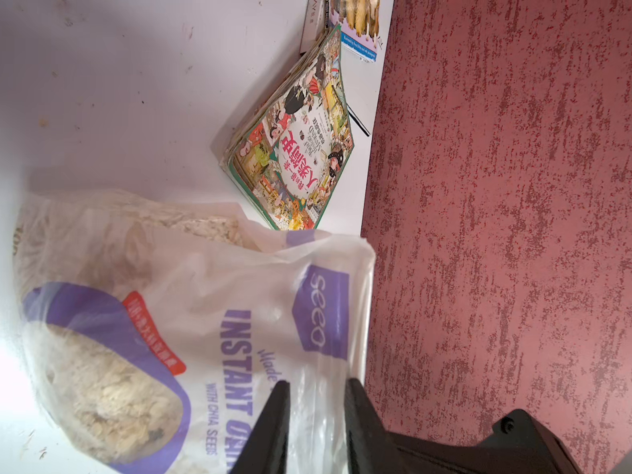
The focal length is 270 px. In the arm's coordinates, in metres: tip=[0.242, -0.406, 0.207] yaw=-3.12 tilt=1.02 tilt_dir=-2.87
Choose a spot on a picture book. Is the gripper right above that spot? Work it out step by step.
Picture book: at (287, 154)
Spot straight below the gripper: (309, 387)
Offset right in the picture ≈ 0.208 m, after correcting for the viewing angle (in raw pixels, the point is left of the landing spot)
Offset up in the picture ≈ 0.084 m
Picture right, in the arm's axes = (cos(yaw), sin(yaw)) = (cos(-3.12), sin(-3.12)) = (-1.000, -0.022)
Picture up, in the arm's axes = (-sin(yaw), cos(yaw)) = (0.022, -1.000)
Move = offset right * picture right + offset up * picture up = 0.208 * (-1.000, -0.022) + 0.084 * (0.022, -1.000) = (-0.206, -0.089) m
Target = tip + move = (0.242, -0.406) + (-0.206, -0.089) = (0.036, -0.495) m
Distance to move = sqrt((-0.206)^2 + (-0.089)^2) = 0.224 m
Lined up (within 0.02 m)? 0.224 >= 0.02, so no
